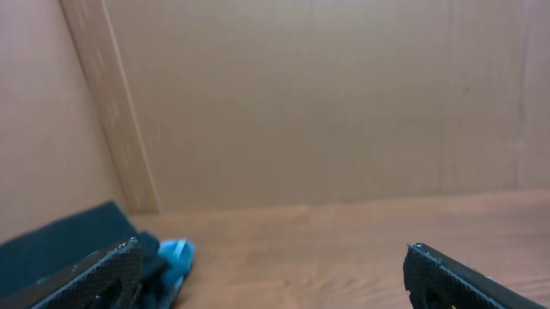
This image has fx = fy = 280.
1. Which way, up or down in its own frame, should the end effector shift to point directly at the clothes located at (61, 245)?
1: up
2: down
2
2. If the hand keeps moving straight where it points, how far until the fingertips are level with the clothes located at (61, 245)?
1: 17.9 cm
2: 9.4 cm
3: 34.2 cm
1
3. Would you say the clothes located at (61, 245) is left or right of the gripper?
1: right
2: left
2
